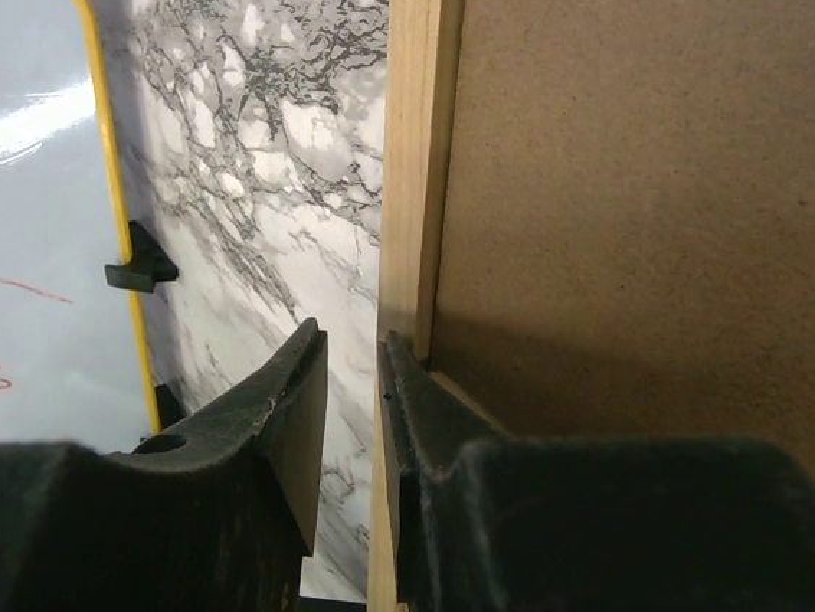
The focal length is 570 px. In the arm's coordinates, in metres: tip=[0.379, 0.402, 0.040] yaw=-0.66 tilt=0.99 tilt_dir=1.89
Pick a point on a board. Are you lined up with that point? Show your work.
Board: at (29, 349)
Spot straight below the gripper: (392, 328)
Offset right in the image ~ -0.296 m
Offset up in the image ~ -0.112 m
Image right, in the arm's axes = (cos(yaw), sin(yaw)) = (cos(-0.66), sin(-0.66)) = (0.790, -0.613)
Image up, in the arm's axes = (-sin(yaw), cos(yaw)) = (0.613, 0.790)
Move = offset right * image right + offset up * image up = -0.296 * (0.790, -0.613) + (-0.112) * (0.613, 0.790) = (-0.302, 0.093) m
New position = tip + move = (0.379, 0.402) + (-0.302, 0.093) = (0.077, 0.495) m
Distance to move = sqrt((-0.302)**2 + 0.093**2) = 0.316 m
Lined up (within 0.02 m)? 0.316 >= 0.02, so no
